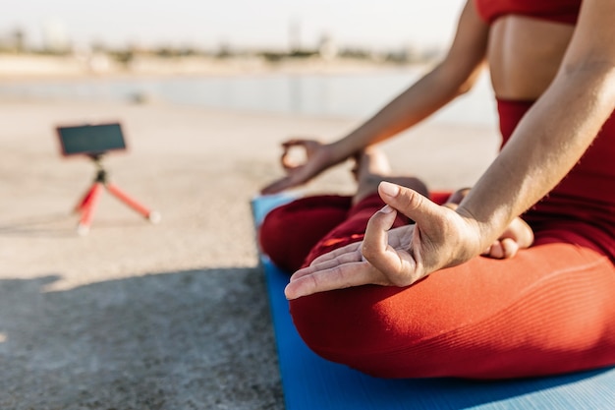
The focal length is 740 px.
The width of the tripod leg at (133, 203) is 0.02 m.
